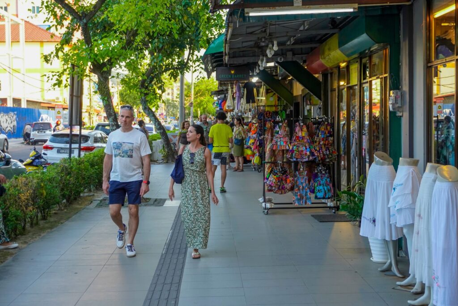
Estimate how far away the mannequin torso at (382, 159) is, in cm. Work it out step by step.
Opposite edges: (373, 160), (392, 160)
True size ≈ 21.4 cm
Size in the image = 392 − 373 = 19 px
Focal length ≈ 510 px
Distance = focal length × true size / size in the image = 510 × 21.4 / 19 = 574.4 cm
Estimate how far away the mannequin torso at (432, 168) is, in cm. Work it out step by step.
Opposite edges: (426, 163), (441, 165)
True size ≈ 13.4 cm
Size in the image = √((441 − 426)² + (165 − 163)²) = 15 px
Distance = focal length × true size / size in the image = 510 × 13.4 / 15 = 455.6 cm
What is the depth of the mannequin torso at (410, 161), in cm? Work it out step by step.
Opposite edges: (399, 161), (418, 162)
True size ≈ 20.1 cm
Size in the image = √((418 − 399)² + (162 − 161)²) = 19 px
Distance = focal length × true size / size in the image = 510 × 20.1 / 19 = 539.5 cm
